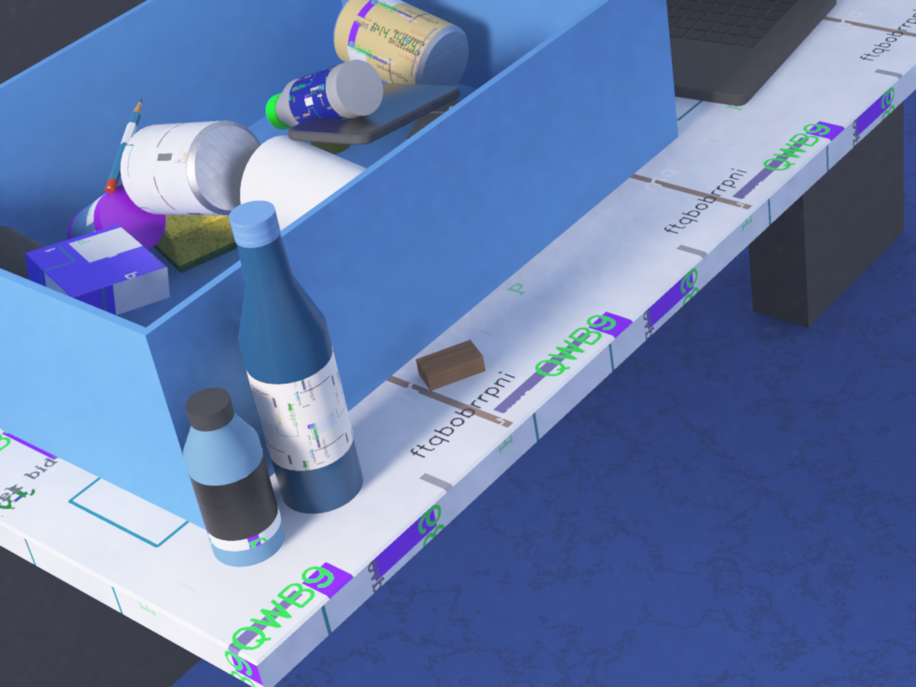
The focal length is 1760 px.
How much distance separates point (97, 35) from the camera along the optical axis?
1544mm

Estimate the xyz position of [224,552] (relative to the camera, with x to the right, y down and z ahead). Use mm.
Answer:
(-159, 142, 1199)

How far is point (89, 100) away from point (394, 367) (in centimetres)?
41.5

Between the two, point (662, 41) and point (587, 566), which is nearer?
point (662, 41)

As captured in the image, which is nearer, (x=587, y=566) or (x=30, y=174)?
(x=30, y=174)

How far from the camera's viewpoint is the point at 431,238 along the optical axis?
134.7 cm

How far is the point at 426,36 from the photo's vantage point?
159.2 centimetres

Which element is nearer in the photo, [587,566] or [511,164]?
[511,164]

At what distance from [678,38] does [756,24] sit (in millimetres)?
77

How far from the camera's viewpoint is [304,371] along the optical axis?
1168mm

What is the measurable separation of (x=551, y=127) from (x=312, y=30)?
1.357ft

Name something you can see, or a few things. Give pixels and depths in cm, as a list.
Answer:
- can [188,167]: 135.8 cm
- pencil [127,137]: 147.4 cm

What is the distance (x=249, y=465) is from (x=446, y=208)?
0.293m

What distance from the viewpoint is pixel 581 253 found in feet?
4.770

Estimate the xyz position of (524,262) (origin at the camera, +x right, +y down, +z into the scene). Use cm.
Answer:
(5.5, -6.7, 145.2)

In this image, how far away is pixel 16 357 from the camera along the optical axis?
4.223 feet

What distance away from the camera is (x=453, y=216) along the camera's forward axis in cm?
136.0

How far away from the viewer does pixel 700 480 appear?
2.540 m
